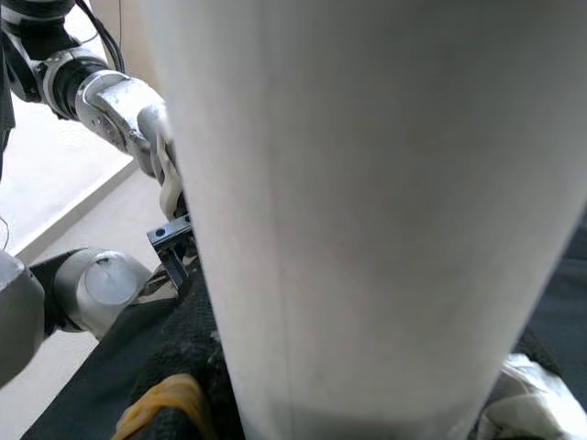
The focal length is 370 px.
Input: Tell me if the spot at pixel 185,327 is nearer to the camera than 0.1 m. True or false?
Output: True
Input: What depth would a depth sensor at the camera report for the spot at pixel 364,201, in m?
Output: That's 0.044 m.
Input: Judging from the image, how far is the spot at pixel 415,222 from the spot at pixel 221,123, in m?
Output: roughly 0.026 m
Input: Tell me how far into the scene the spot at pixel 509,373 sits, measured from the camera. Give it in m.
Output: It's about 0.065 m away.
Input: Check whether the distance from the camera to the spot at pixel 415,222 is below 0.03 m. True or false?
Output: False
